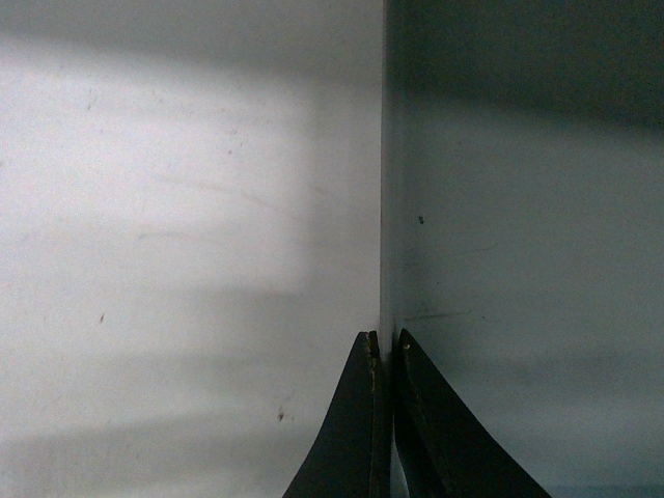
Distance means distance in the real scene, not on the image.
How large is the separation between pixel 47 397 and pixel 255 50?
98 mm

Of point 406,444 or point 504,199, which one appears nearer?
point 406,444

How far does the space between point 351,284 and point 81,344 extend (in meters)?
0.064

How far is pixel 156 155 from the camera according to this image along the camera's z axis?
104mm

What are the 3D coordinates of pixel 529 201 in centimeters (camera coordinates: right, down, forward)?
(5.1, -1.5, 11.3)

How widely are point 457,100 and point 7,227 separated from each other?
0.380 feet

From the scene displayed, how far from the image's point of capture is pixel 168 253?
0.328ft

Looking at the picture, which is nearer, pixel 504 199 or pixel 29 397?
pixel 29 397

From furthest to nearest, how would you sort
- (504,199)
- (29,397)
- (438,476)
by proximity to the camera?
1. (504,199)
2. (29,397)
3. (438,476)

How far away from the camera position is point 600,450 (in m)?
0.106

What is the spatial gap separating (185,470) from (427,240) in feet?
0.261

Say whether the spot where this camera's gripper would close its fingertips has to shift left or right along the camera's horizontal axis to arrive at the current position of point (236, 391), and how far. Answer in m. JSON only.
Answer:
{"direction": "left", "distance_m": 0.034}

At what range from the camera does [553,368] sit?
0.107 metres

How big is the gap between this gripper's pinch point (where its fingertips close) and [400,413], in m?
0.018

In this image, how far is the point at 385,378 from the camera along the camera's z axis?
9.2 cm

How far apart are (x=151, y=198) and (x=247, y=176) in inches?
0.93

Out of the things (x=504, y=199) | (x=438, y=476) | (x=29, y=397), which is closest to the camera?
(x=438, y=476)

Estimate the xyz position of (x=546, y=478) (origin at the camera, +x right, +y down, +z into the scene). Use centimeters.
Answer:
(5.0, 5.5, 10.3)

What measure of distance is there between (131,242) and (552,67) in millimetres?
125

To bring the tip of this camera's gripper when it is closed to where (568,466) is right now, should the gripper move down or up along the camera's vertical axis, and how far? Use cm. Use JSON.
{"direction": "down", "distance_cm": 3.0}

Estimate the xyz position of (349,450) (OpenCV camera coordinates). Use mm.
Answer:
(1, 30, 64)

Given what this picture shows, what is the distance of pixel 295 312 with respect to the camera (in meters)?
0.103

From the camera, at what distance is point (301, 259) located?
0.104 m

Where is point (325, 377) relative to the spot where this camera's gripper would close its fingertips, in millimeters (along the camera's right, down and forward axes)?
(-13, 7, 2)

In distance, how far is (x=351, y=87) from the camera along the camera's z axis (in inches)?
4.44

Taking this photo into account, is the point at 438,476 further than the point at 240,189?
No

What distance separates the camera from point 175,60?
0.107 m
